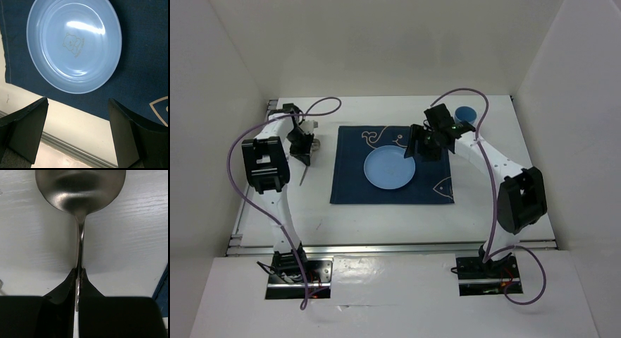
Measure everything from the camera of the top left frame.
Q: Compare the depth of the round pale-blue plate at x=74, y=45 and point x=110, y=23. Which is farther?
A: round pale-blue plate at x=74, y=45
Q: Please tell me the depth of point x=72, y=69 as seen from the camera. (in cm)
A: 29.4
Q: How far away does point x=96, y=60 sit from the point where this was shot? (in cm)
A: 26.4
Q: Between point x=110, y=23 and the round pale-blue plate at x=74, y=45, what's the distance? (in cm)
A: 8.6
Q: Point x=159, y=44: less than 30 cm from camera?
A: Yes.
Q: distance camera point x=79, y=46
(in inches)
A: 10.6
